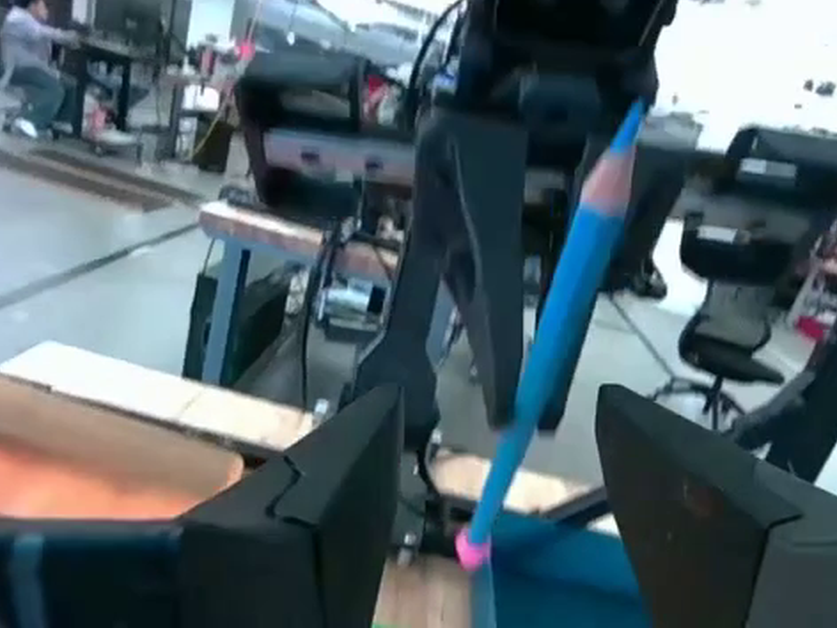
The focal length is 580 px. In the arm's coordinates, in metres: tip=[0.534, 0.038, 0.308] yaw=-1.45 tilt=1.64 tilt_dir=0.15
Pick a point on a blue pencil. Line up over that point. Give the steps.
Blue pencil: pixel (557, 336)
Spot straight below the gripper: below the image
Gap right in the image ≈ 0.008 m
Gap up in the image ≈ 0.017 m
Image right, in the arm's axes = (cos(yaw), sin(yaw)) = (cos(-1.45), sin(-1.45)) = (0.121, -0.993)
Image up, in the arm's axes = (-sin(yaw), cos(yaw)) = (0.993, 0.121)
Move = gap right × image right + gap up × image up = 0.008 × (0.121, -0.993) + 0.017 × (0.993, 0.121) = (0.018, -0.006) m
New position = tip + move = (0.534, 0.038) + (0.018, -0.006) = (0.552, 0.032) m
Length of the move = √(0.018² + (-0.006)²) = 0.019 m
Lined up before the move (within 0.02 m)? 0.019 < 0.02, so yes
